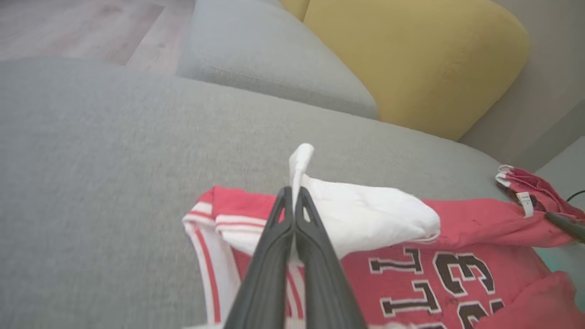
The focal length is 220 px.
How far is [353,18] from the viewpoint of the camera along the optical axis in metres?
0.90

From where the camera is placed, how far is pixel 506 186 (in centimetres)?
40.3

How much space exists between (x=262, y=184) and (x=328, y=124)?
0.18 meters

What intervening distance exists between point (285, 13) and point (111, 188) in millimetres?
1355

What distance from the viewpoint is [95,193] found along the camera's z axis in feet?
0.52

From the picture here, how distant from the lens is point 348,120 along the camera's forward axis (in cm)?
39.7

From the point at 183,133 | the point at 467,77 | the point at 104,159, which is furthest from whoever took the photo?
the point at 467,77

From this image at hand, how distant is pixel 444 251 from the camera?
0.23m

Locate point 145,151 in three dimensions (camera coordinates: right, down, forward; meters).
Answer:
(-0.132, -0.021, 0.199)

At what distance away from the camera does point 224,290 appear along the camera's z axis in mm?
140

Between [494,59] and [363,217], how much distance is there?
0.72 m

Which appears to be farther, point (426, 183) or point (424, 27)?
point (424, 27)

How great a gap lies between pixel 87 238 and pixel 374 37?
93.7 centimetres

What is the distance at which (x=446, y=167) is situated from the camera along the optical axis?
38.1 cm

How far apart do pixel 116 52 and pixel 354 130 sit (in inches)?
48.78

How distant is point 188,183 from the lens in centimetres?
18.8

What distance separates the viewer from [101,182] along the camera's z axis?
0.542ft

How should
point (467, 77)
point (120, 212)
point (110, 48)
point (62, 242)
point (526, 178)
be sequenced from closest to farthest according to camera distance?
point (62, 242), point (120, 212), point (526, 178), point (467, 77), point (110, 48)

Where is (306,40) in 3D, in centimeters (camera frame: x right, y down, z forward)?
(5.4, -49.9, 82.4)

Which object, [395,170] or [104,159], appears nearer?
[104,159]

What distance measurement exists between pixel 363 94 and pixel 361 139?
37.6 centimetres

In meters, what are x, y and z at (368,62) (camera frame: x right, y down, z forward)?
(0.276, -0.406, 0.800)
